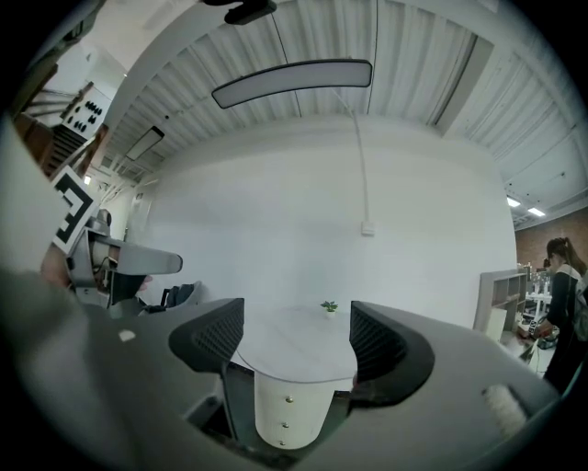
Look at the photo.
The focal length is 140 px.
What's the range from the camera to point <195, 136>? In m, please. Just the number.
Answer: 1.49
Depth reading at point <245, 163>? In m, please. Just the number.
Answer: 1.26
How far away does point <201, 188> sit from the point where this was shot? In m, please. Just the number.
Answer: 1.34
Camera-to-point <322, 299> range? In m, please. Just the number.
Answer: 0.88
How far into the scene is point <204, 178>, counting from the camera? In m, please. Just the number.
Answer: 1.36
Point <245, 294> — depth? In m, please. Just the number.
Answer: 0.99
